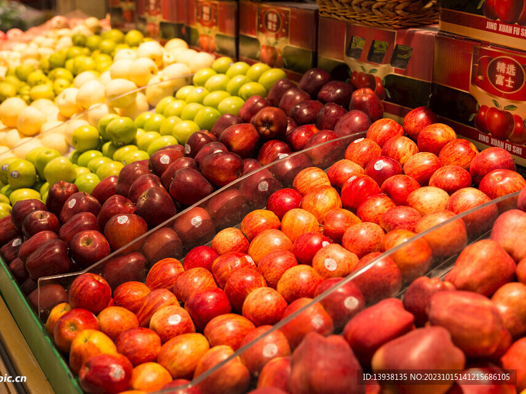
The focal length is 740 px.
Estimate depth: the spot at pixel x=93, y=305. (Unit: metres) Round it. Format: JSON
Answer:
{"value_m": 1.00}
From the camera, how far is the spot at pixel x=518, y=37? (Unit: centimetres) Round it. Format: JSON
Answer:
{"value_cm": 99}
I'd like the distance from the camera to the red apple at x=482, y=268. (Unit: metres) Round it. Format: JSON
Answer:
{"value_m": 0.84}
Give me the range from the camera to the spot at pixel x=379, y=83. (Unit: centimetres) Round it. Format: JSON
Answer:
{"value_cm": 122}
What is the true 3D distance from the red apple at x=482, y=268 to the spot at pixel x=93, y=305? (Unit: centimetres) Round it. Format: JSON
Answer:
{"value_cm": 50}
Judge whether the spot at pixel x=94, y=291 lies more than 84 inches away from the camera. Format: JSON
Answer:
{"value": false}
